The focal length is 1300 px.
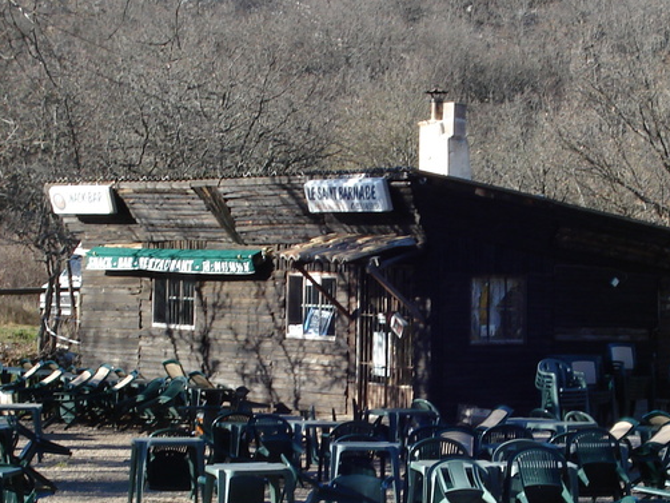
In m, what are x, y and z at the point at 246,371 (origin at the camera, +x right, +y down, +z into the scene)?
(-1.47, 2.00, 21.66)

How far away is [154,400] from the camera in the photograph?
19175mm

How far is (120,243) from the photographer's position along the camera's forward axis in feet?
80.1

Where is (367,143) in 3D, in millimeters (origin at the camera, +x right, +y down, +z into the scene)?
(1007, -3236, 39917)

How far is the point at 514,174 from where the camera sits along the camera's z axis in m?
36.8

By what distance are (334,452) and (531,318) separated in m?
7.86

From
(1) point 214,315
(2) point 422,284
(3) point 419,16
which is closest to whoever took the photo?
(2) point 422,284

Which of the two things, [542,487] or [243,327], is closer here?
[542,487]

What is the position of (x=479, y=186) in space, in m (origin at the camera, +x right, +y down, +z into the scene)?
(2.05, -0.91, 18.47)

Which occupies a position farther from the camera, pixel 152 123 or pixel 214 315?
pixel 152 123

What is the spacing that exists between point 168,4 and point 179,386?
1323 inches

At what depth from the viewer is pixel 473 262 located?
19161 millimetres

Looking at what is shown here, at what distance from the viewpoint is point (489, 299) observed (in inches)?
767

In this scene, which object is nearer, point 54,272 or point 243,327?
point 243,327

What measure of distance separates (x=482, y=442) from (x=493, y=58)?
47.1 metres

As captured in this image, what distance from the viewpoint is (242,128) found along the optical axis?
3291 centimetres

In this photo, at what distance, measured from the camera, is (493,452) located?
40.8ft

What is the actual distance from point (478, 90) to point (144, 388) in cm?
3916

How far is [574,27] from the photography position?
5113 centimetres

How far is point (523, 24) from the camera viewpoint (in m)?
69.2

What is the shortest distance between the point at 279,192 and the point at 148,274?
13.3 feet

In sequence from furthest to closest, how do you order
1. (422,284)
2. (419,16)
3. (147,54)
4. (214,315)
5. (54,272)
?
(419,16)
(147,54)
(54,272)
(214,315)
(422,284)

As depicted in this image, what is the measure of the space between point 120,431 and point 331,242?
14.9 ft
